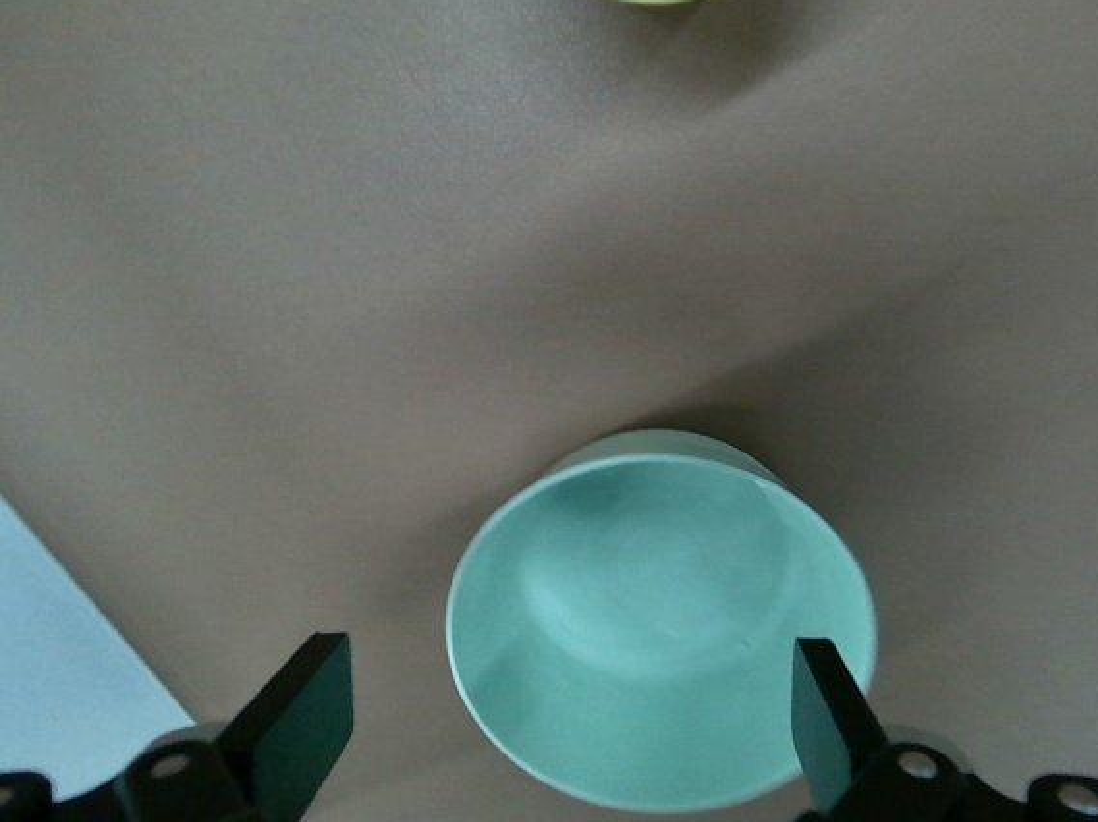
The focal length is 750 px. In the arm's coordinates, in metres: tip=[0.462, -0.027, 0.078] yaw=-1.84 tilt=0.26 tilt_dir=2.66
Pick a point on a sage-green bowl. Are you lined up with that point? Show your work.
Sage-green bowl: pixel (660, 622)
Spot straight below the gripper: (605, 472)
Error right in the image ≈ 0.018 m
Error up in the image ≈ -0.059 m
Image right, in the arm's axes = (cos(yaw), sin(yaw)) = (cos(-1.84), sin(-1.84)) = (-0.266, -0.964)
Image up, in the arm's axes = (-sin(yaw), cos(yaw)) = (0.964, -0.266)
Move = error right × image right + error up × image up = 0.018 × (-0.266, -0.964) + (-0.059) × (0.964, -0.266) = (-0.062, -0.002) m
Target = tip + move = (0.462, -0.027) + (-0.062, -0.002) = (0.400, -0.029) m
Length of the move = √((-0.062)² + (-0.002)²) = 0.062 m
Lined up (within 0.02 m)? 0.062 ≥ 0.02, so no
